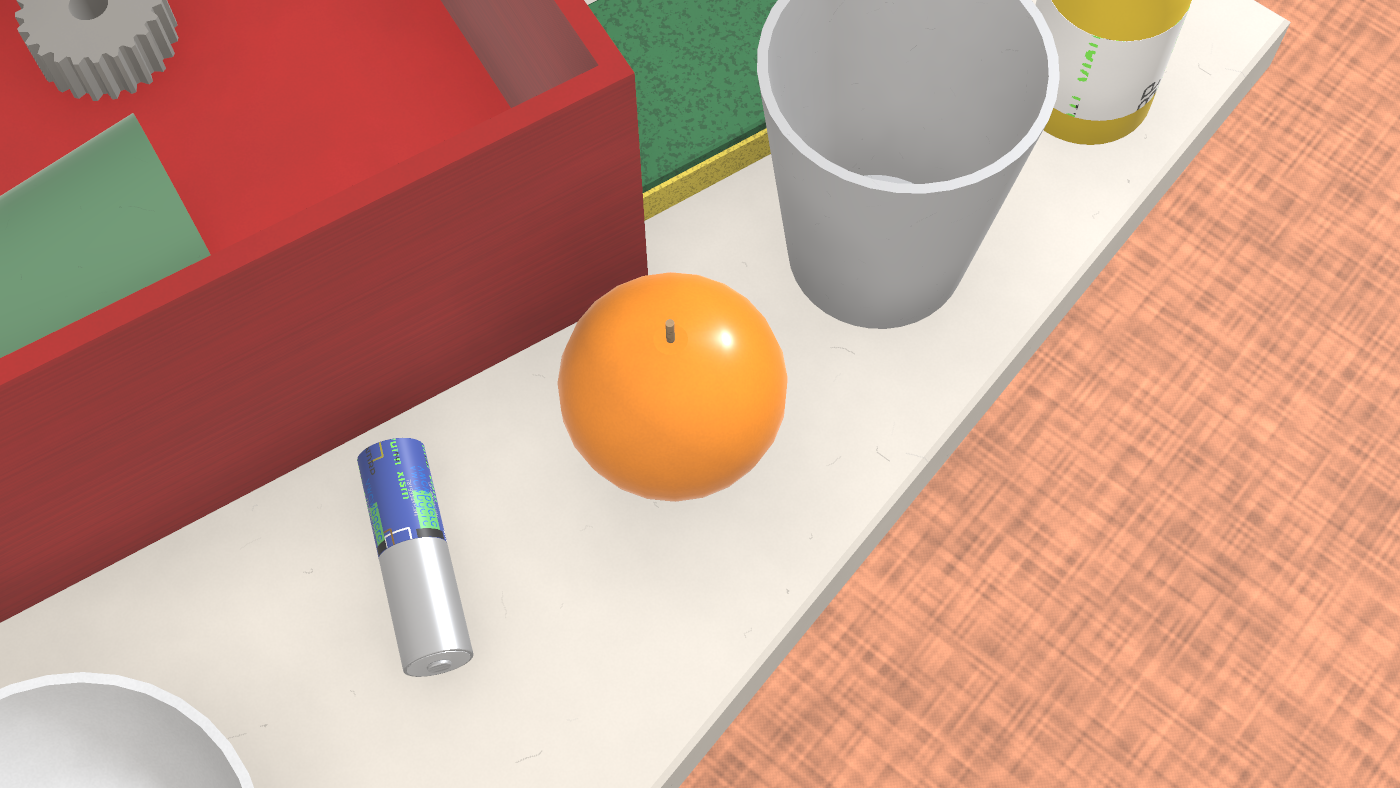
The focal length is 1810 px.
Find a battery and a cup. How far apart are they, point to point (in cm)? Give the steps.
Battery: pixel (414, 558), depth ≈ 53.4 cm
Cup: pixel (902, 127), depth ≈ 58.6 cm
Gap in the image plane ≈ 20.2 cm
Depth gap = 58.6 − 53.4 = 5.2 cm
Total distance = √(gap in the image plane² + depth gap²) = √(20.2² + 5.2²) = 20.9 cm
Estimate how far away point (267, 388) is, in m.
0.519
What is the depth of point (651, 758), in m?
0.530
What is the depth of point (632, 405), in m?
0.514
